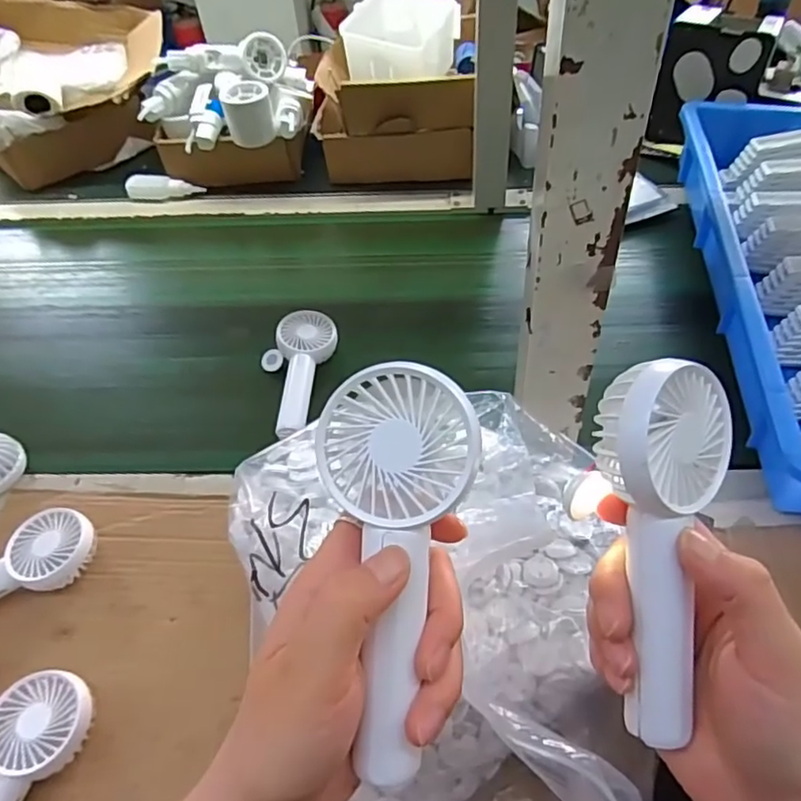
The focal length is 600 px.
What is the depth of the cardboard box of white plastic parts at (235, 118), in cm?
81.3
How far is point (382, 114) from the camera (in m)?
0.75
